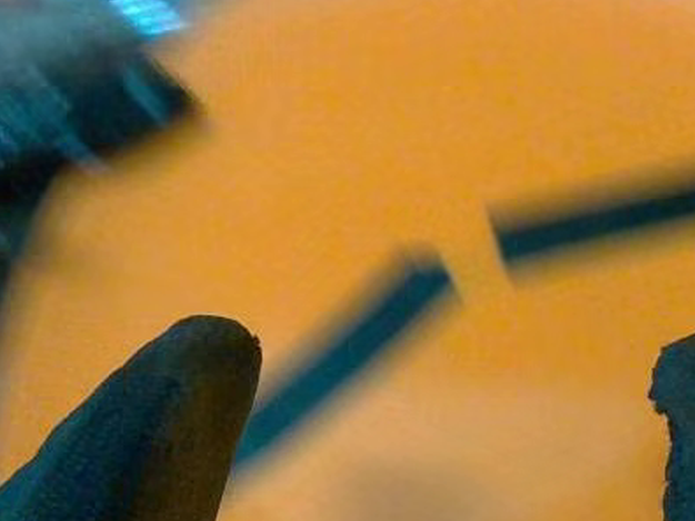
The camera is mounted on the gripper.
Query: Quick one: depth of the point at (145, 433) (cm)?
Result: 7.2
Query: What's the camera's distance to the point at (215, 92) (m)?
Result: 0.225
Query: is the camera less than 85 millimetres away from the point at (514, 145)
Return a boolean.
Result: false
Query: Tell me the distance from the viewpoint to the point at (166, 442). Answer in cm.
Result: 7.4
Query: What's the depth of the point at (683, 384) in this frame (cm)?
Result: 9.1
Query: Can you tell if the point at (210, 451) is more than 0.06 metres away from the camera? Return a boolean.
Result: true
